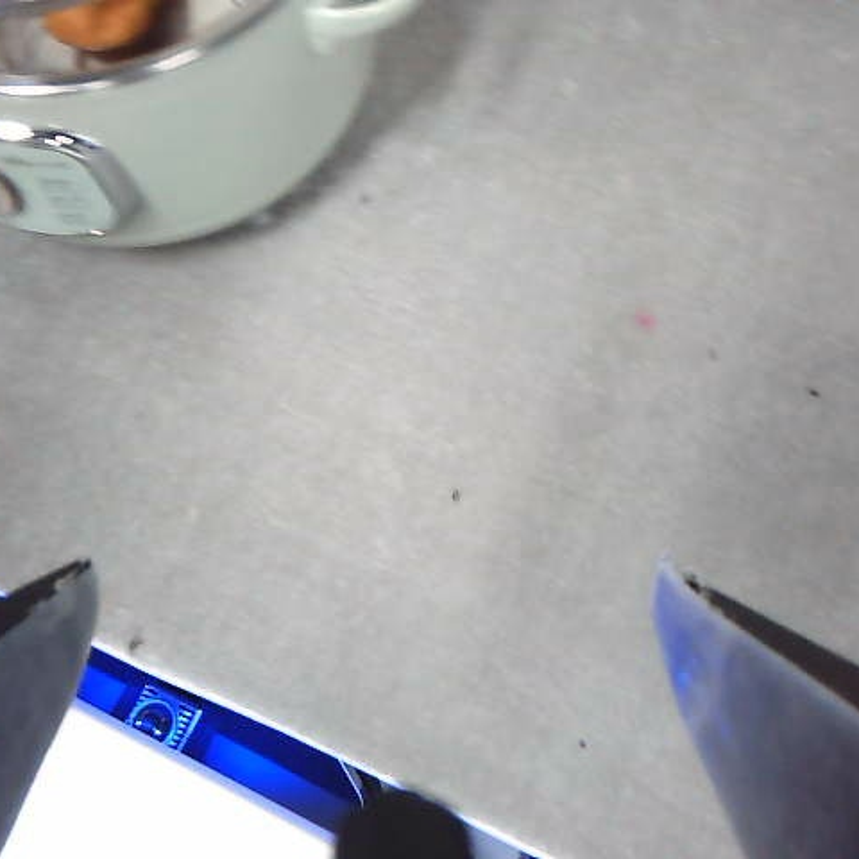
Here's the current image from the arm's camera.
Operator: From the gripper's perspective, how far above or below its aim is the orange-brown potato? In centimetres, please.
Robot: up: 10.6cm
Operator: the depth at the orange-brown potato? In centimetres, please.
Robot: 34.8cm
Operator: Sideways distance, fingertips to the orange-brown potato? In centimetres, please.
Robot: left: 12.9cm
